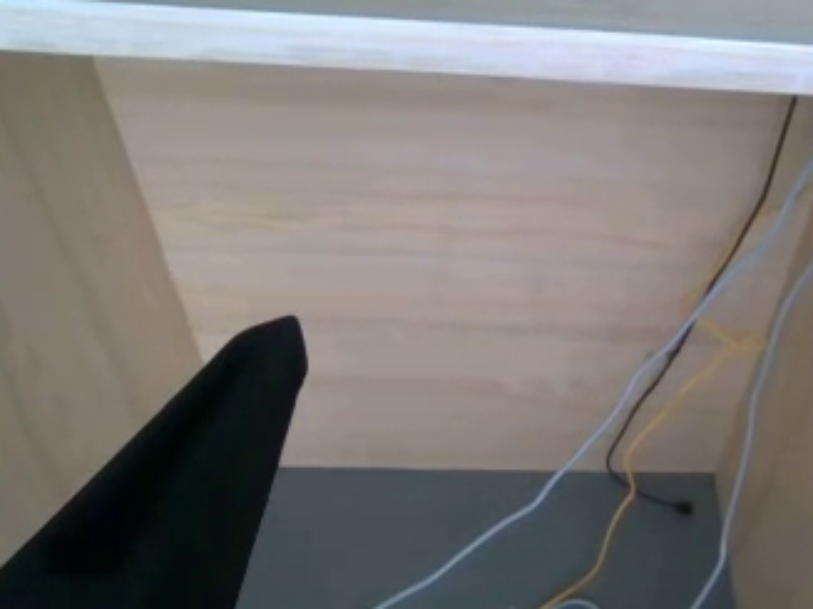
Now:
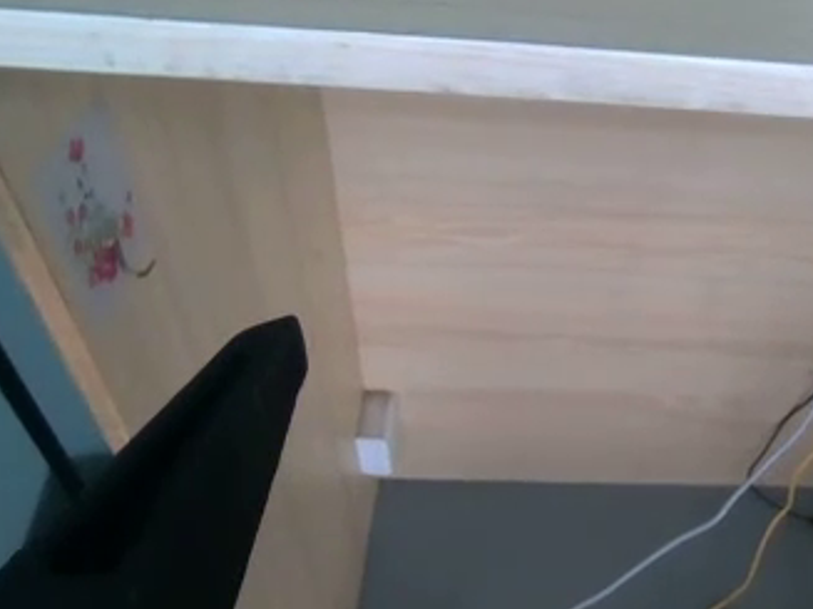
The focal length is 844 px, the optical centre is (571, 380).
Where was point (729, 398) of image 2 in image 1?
[576, 382]
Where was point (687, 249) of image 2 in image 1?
[495, 229]
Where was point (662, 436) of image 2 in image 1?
[517, 421]
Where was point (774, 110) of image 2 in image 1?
out of view
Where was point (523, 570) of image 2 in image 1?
[376, 554]
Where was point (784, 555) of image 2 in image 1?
[643, 541]
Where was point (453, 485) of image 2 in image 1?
[317, 471]
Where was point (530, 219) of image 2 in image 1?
[330, 200]
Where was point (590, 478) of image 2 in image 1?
[455, 464]
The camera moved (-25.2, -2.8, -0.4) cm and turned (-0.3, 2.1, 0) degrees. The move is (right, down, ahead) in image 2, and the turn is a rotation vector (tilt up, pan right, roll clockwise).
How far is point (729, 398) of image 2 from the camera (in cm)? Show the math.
Match in image 1: (576, 382)
Lens distortion: small
Corrected for the turn = (576, 382) rotated by (0.3, -2.1, 0) degrees = (545, 378)
Disparity in x = 545 − 729 = -184 px
Pixels from centre = 545 − 571 = -26 px
Depth = (focal length × move right − pixels from centre × move ahead) ÷ disparity = (844 × (-25.2) − (-26) × (-0.4)) ÷ (-184) = (-21268.8 − 10.4) ÷ (-184) = -21279.2 ÷ (-184) = 115.6 cm
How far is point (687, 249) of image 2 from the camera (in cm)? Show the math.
Match in image 1: (495, 229)
Lens distortion: small
Corrected for the turn = (495, 229) rotated by (0.3, -2.1, 0) degrees = (464, 224)
Disparity in x = 464 − 687 = -223 px
Pixels from centre = 464 − 571 = -107 px
Depth = (focal length × move right − pixels from centre × move ahead) ÷ disparity = (844 × (-25.2) − (-107) × (-0.4)) ÷ (-223) = (-21268.8 − 42.8) ÷ (-223) = -21311.6 ÷ (-223) = 95.6 cm
